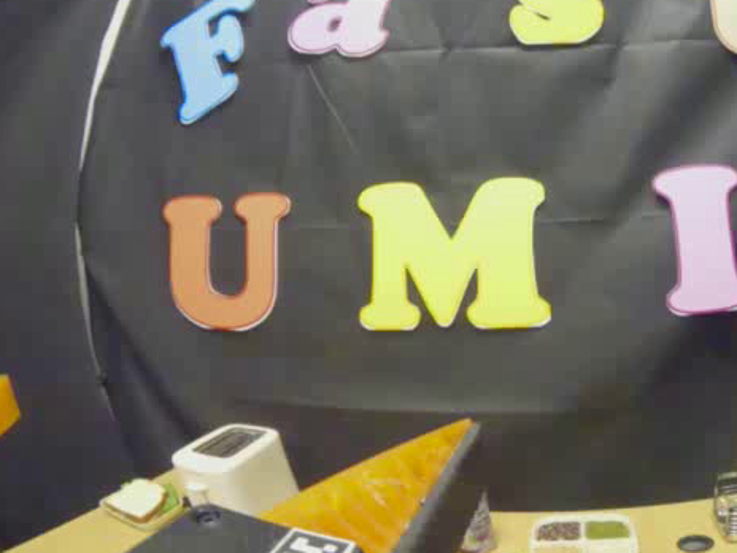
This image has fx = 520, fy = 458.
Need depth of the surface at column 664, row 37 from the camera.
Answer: ~81 cm
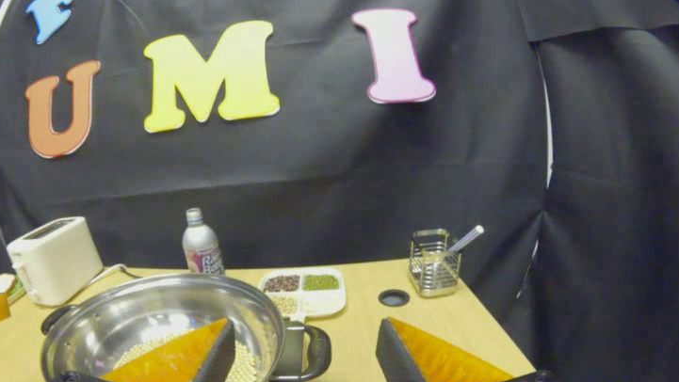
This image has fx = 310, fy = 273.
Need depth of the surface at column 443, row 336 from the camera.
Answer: ~37 cm
